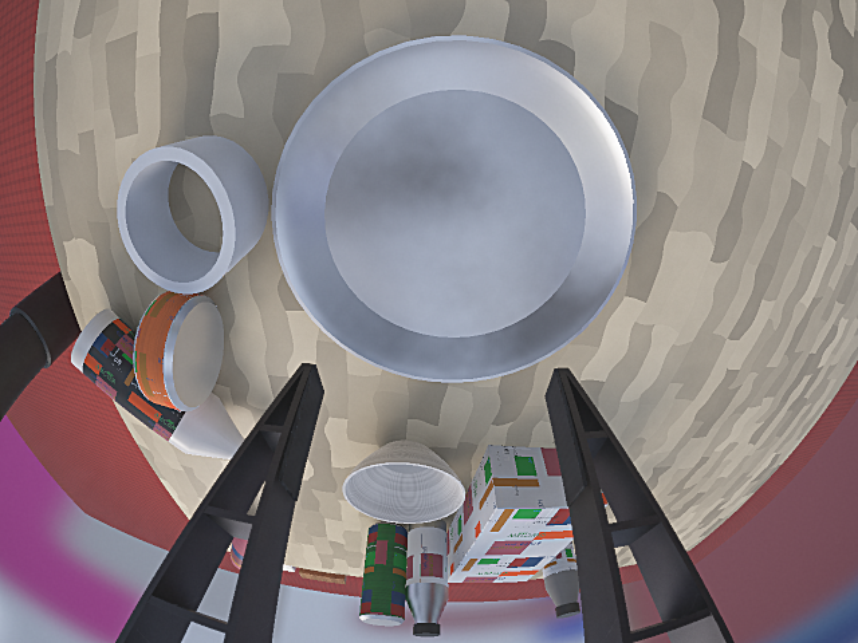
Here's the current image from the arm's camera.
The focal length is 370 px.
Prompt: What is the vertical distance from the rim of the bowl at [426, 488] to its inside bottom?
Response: about 4.5 centimetres

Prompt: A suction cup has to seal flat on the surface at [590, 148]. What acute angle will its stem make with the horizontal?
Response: about 61°

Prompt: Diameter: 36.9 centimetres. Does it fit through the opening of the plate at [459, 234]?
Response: no

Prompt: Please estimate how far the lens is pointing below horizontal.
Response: about 58°

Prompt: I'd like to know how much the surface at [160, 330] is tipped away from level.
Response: about 56°

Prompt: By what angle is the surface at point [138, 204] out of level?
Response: about 90°

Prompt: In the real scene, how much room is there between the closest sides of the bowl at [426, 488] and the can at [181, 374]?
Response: about 13.3 centimetres

